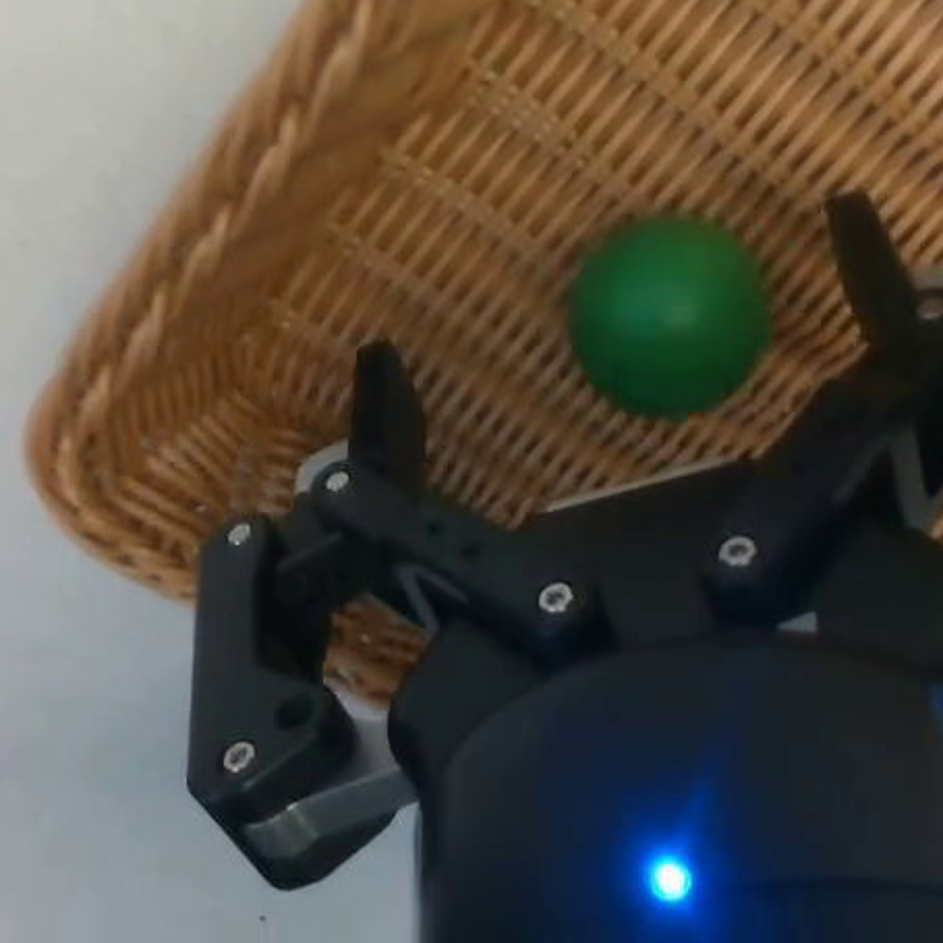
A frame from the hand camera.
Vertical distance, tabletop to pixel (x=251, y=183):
2 inches
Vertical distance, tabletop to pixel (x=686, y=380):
2 inches
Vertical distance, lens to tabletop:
11 inches
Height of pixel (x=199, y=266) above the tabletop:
2 inches
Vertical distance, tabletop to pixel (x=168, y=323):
2 inches
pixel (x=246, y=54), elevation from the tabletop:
0 inches
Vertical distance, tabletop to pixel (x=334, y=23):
2 inches
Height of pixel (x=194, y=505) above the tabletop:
2 inches
